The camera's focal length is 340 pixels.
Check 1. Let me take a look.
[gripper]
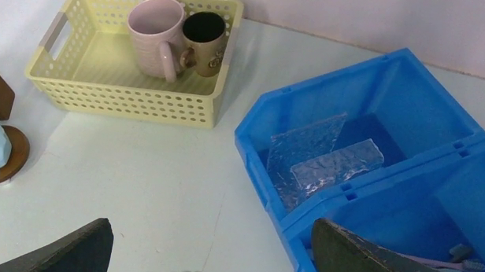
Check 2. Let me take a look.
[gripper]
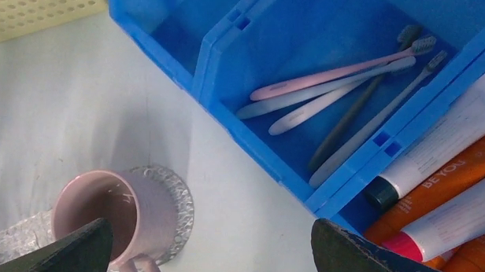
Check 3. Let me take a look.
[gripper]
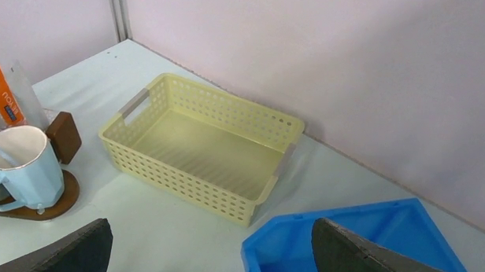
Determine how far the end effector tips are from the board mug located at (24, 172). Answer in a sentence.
The distance from the fingertips to the board mug located at (24, 172) is 38.1 cm.

